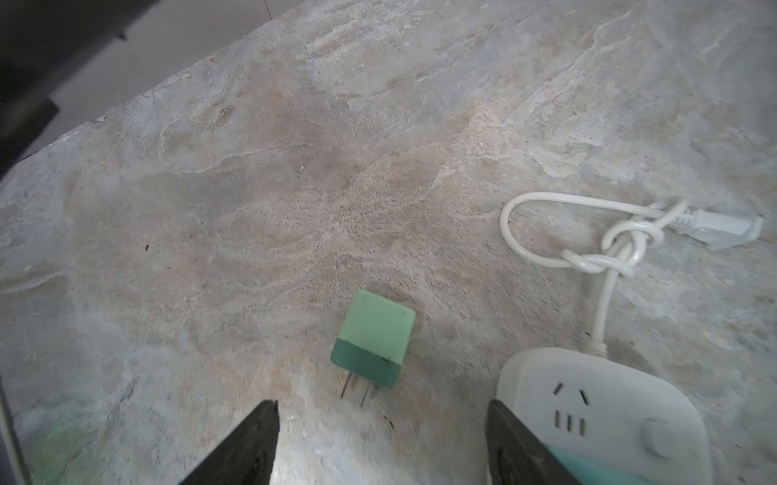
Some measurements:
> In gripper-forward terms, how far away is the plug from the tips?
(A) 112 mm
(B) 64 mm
B
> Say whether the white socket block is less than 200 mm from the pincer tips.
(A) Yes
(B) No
A
